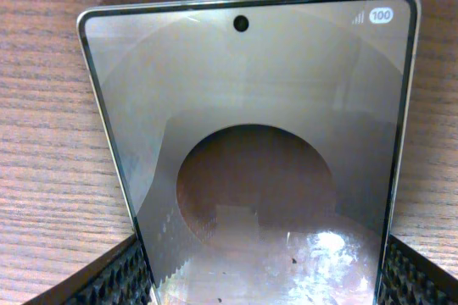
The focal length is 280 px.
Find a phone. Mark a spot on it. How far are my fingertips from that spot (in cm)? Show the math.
Where the fingertips would meet: at (267, 250), depth ≈ 9.5 cm
Phone: at (252, 89), depth ≈ 7.1 cm
Forward = object depth - fingertip depth = 7.1 - 9.5 = -2.4 cm
Right of the fingertips ≈ -0.4 cm
Down from the fingertips ≈ -5.0 cm
Distance = √(forward² + right² + down²) = √((-2.4)² + (-0.4)² + (-5.0)²) = 5.6 cm
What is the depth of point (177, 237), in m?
0.089
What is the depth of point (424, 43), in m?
0.071
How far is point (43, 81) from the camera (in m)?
0.077
